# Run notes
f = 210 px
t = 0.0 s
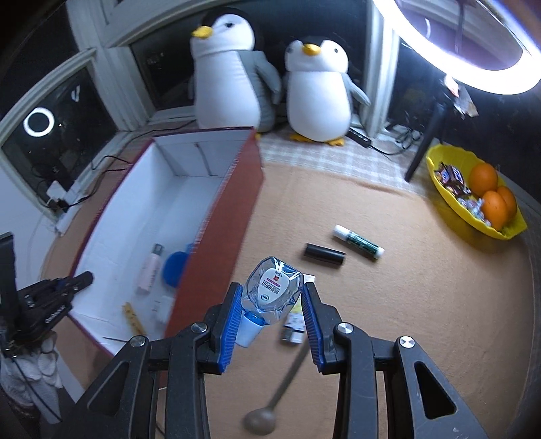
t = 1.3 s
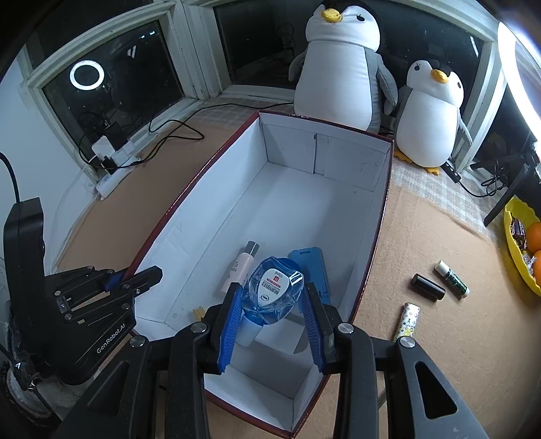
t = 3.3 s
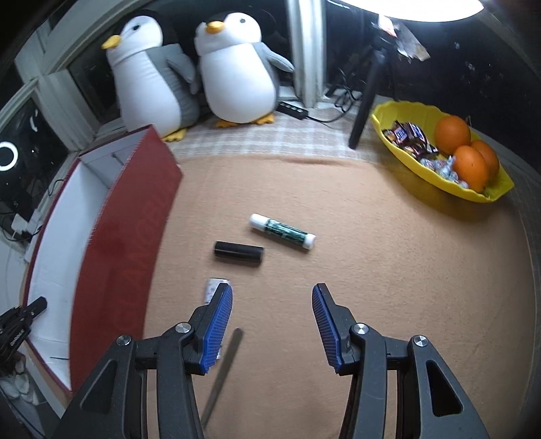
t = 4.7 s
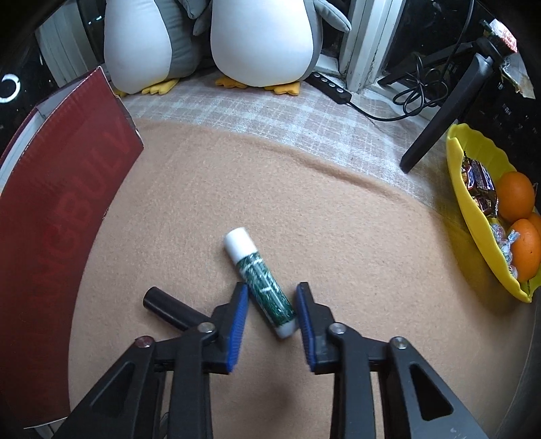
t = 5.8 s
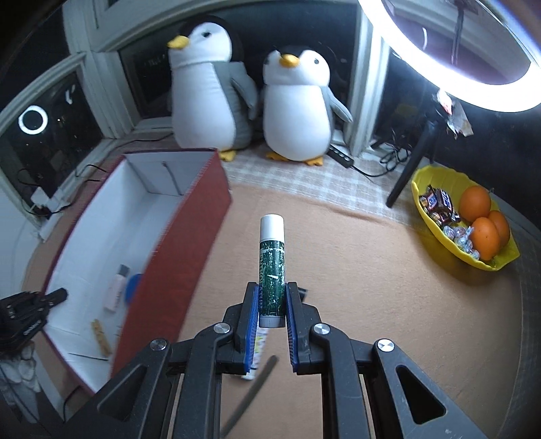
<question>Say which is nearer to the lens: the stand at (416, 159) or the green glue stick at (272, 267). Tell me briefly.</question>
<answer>Looks like the green glue stick.</answer>
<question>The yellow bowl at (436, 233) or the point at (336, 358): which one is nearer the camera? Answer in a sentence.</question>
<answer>The point at (336, 358) is closest.</answer>
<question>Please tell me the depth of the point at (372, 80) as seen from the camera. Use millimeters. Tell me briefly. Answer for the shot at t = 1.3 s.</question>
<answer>About 250 mm from the camera.</answer>
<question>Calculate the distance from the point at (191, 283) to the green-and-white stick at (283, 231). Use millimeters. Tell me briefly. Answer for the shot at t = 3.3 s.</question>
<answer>roughly 115 mm</answer>
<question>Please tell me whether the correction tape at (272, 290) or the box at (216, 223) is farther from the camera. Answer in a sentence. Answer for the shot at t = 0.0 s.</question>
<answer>The box lies farther out.</answer>
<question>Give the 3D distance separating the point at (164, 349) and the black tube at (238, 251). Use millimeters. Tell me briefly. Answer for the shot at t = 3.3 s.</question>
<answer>150 mm</answer>
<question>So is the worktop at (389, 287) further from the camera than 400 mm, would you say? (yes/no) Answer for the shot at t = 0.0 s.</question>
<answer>no</answer>
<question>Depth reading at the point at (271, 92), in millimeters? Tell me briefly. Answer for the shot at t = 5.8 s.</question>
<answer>Roughly 277 mm.</answer>
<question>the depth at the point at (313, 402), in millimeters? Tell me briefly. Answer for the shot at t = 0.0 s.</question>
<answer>About 172 mm from the camera.</answer>
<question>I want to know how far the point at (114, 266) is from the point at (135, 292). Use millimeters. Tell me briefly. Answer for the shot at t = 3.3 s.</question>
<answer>Looks like 43 mm.</answer>
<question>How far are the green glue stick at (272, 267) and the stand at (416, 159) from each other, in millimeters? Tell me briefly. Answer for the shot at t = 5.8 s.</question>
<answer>287 mm</answer>
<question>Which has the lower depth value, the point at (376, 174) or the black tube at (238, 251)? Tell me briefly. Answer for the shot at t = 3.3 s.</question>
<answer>The black tube at (238, 251).</answer>
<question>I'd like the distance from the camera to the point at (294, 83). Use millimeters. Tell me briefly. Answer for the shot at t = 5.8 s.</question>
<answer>Depth: 251 mm.</answer>
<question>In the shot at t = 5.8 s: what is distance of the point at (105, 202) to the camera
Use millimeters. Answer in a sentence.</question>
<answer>The camera is 252 mm from the point at (105, 202).</answer>
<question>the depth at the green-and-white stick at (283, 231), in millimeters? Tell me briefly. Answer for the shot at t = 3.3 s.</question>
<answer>Roughly 212 mm.</answer>
